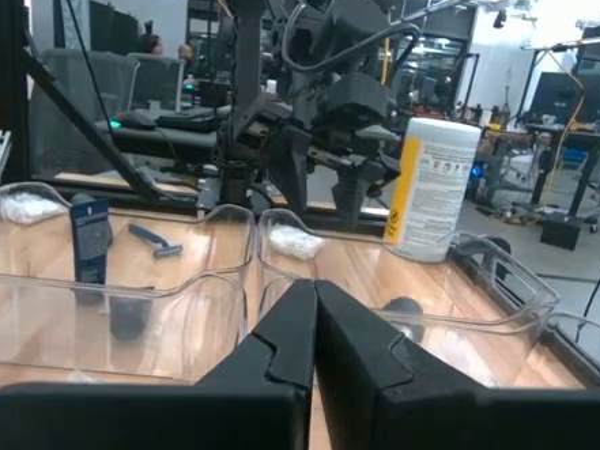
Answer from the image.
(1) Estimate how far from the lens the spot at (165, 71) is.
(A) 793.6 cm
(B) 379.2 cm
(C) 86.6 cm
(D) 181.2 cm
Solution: D
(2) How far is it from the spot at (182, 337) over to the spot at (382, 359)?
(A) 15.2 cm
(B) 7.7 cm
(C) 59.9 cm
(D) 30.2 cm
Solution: D
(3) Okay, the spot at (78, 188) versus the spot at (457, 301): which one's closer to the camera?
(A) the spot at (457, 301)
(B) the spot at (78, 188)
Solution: A
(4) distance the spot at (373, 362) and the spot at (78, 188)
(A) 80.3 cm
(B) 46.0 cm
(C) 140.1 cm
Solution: A
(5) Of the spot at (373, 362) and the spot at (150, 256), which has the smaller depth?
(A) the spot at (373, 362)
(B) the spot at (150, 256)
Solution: A
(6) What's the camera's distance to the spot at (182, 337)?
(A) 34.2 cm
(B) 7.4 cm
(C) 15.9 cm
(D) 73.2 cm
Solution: A
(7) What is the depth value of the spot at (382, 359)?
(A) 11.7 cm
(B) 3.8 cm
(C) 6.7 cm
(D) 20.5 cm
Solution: C
